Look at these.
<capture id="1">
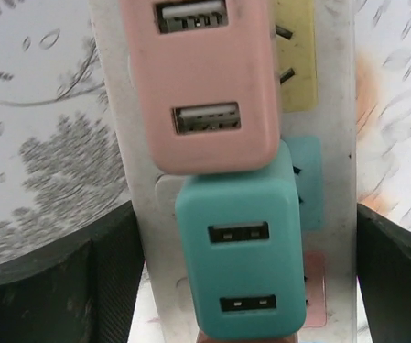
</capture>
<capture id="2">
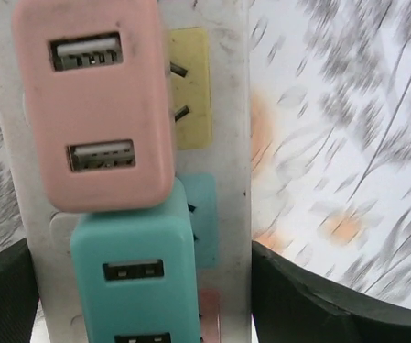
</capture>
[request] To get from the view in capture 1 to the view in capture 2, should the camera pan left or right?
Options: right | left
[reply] right
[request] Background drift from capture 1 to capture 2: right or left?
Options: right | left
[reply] left
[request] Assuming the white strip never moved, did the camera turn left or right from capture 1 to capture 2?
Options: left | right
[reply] right
